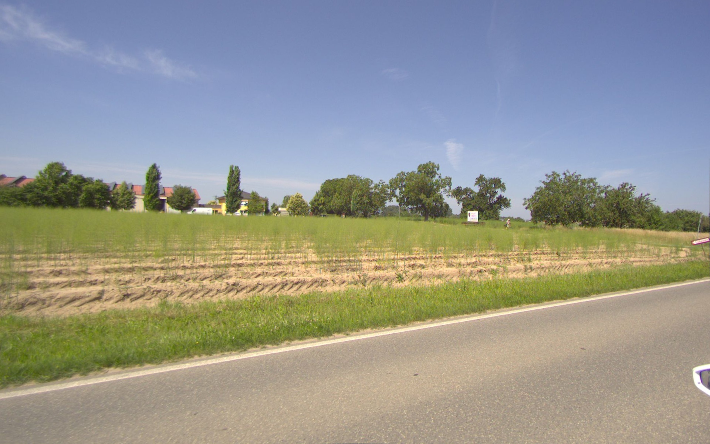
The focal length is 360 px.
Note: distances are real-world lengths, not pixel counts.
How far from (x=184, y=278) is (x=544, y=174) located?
54135 mm

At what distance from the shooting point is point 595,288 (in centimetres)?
882

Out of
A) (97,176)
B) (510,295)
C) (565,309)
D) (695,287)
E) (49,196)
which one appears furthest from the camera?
(97,176)

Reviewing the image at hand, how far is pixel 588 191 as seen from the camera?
50.6 meters

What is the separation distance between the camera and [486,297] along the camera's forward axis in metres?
7.14

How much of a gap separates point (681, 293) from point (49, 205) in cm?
8904

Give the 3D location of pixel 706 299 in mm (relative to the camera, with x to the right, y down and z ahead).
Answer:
(7403, 1523, 7727)

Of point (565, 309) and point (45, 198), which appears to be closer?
point (565, 309)

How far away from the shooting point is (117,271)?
9.01 meters

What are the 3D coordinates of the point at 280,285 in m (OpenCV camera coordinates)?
(-1.88, 1.44, 8.90)

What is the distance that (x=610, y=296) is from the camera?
25.9 feet

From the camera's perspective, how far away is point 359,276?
10.0 m

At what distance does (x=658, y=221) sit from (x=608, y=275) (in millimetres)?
67550

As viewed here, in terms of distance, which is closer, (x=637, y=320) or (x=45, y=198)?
(x=637, y=320)

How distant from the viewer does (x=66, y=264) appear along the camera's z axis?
10223 millimetres

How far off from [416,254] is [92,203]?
79.4 m

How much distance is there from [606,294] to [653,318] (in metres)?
2.29

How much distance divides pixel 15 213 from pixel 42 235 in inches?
508

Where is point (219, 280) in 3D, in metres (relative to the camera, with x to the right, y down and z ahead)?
(-3.15, 1.22, 8.31)

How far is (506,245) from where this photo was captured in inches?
641

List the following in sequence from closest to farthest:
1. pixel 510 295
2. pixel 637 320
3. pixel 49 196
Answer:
pixel 637 320 → pixel 510 295 → pixel 49 196

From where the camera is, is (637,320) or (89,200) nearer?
(637,320)

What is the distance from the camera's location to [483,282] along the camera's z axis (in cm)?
946
